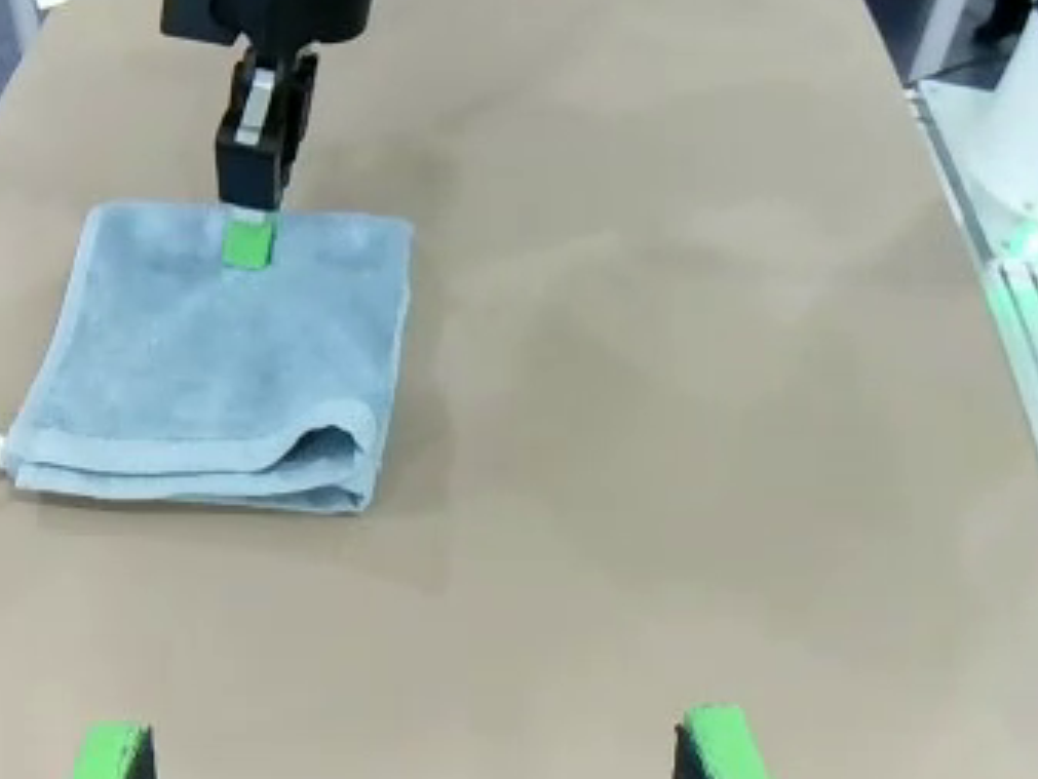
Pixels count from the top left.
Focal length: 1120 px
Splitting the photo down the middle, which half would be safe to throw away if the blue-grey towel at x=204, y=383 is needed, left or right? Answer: right
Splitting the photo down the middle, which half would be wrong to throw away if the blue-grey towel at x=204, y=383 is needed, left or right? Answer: left
